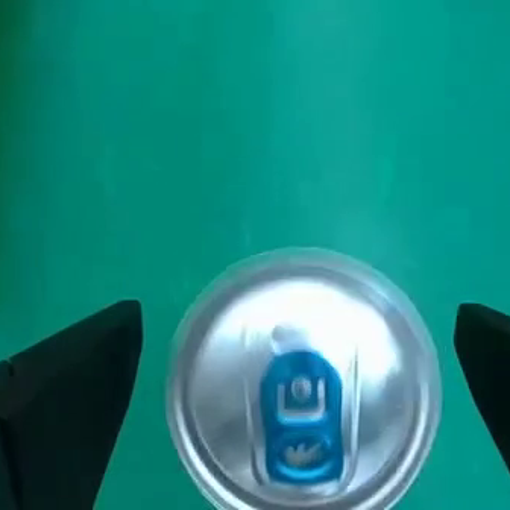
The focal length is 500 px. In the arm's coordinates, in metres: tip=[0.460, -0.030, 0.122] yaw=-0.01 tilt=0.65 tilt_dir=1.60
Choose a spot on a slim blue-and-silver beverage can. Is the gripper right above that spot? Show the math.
Slim blue-and-silver beverage can: pixel (304, 377)
Where the gripper would land: (304, 324)
Error right in the picture ≈ -0.001 m
Error up in the picture ≈ -0.012 m
Picture right, in the arm's axes = (cos(yaw), sin(yaw)) = (cos(-0.01), sin(-0.01)) = (1.000, -0.010)
Picture up, in the arm's axes = (-sin(yaw), cos(yaw)) = (0.010, 1.000)
Move = error right × picture right + error up × picture up = -0.001 × (1.000, -0.010) + (-0.012) × (0.010, 1.000) = (-0.001, -0.012) m
New position = tip + move = (0.460, -0.030) + (-0.001, -0.012) = (0.459, -0.042) m
Length of the move = √((-0.001)² + (-0.012)²) = 0.012 m
Lined up (within 0.02 m)? 0.012 < 0.02, so yes
